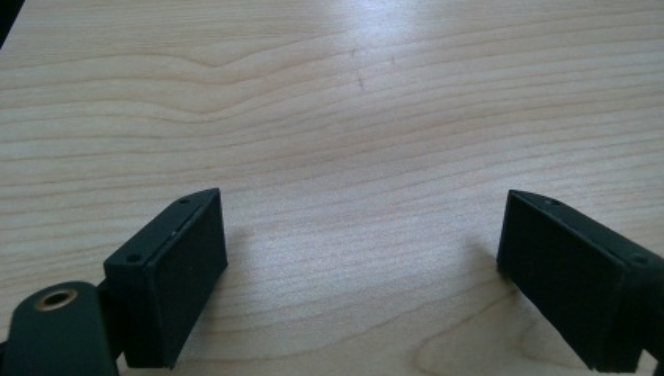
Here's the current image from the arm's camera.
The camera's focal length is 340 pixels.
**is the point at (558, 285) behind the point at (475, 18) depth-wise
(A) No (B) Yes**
(A) No

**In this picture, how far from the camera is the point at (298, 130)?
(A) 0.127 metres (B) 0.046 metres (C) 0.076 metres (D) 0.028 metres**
(A) 0.127 metres

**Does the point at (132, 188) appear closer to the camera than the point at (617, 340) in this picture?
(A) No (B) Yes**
(A) No

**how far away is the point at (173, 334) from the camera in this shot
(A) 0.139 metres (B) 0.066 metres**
(B) 0.066 metres

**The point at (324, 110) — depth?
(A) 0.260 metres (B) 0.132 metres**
(B) 0.132 metres

